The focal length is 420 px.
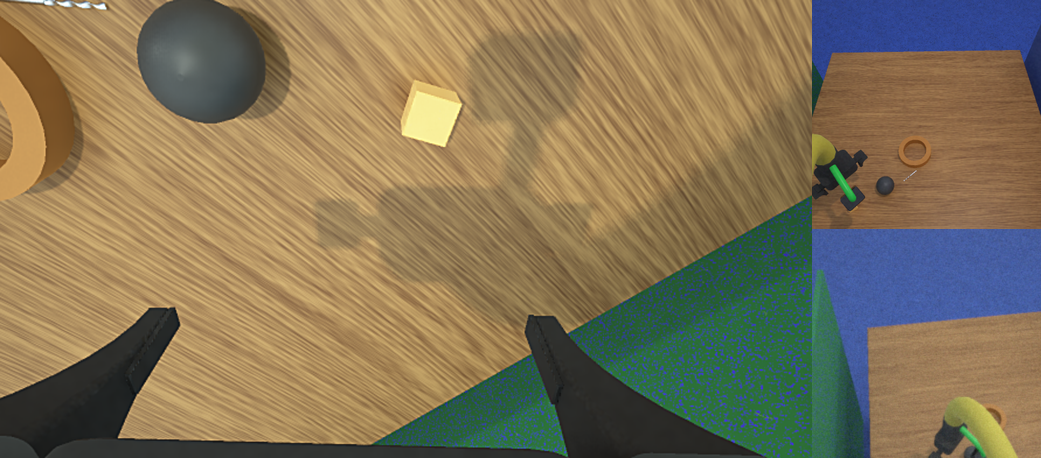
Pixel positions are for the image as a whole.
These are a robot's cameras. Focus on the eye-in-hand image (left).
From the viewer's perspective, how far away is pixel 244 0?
0.646 ft

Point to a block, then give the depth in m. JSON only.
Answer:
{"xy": [430, 114], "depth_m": 0.209}

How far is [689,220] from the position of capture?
28.0 centimetres

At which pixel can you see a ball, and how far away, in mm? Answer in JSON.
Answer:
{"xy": [201, 60], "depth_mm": 163}

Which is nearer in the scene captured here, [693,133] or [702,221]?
[693,133]

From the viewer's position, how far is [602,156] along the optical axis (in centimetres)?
25.2

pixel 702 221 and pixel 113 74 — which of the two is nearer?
pixel 113 74

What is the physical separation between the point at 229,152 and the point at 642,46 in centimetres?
23.0

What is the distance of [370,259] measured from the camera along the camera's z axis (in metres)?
0.287

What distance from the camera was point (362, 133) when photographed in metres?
0.237

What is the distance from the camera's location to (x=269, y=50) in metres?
0.210

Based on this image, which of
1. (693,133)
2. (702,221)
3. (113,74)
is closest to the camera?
(113,74)

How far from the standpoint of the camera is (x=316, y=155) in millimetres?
243

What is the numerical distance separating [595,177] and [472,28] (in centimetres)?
11.8

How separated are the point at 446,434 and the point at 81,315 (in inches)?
15.76

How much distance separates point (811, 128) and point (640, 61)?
0.371 ft

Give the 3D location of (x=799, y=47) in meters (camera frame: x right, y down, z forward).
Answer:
(0.200, -0.093, 0.224)

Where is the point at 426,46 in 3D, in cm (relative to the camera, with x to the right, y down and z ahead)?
(1.0, -9.4, 21.3)

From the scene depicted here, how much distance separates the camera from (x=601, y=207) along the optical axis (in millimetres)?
272
